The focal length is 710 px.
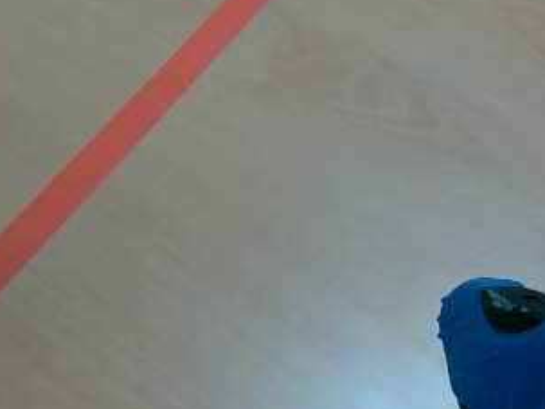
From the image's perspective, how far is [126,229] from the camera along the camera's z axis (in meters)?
0.341

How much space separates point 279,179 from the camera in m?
0.368

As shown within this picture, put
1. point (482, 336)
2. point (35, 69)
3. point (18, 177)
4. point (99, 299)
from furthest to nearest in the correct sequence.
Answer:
point (35, 69), point (18, 177), point (99, 299), point (482, 336)

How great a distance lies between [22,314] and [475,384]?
254mm

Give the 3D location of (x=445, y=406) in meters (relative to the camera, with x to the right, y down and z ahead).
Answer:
(0.077, 0.090, 0.313)

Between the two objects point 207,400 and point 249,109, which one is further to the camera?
point 249,109

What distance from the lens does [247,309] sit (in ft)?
1.071

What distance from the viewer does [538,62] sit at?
0.436m

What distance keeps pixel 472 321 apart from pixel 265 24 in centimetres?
34.5

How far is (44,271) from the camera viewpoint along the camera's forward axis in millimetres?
323

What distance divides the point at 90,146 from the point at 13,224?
58mm

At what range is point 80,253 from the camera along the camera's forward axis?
1.085ft

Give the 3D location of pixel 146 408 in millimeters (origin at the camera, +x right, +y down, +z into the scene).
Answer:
(-55, 88, 295)

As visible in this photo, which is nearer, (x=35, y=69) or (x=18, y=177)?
(x=18, y=177)

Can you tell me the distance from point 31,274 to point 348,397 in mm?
156

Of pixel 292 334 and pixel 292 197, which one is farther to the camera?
pixel 292 197

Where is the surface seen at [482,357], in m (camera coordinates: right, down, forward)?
(0.030, 0.022, 0.100)

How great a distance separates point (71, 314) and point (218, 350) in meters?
0.069

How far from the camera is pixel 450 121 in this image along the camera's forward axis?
0.403m

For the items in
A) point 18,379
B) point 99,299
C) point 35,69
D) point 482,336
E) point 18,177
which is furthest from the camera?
point 35,69

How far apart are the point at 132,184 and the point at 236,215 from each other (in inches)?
2.16

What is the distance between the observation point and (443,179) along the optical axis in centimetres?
38.1

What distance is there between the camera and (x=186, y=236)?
0.343m
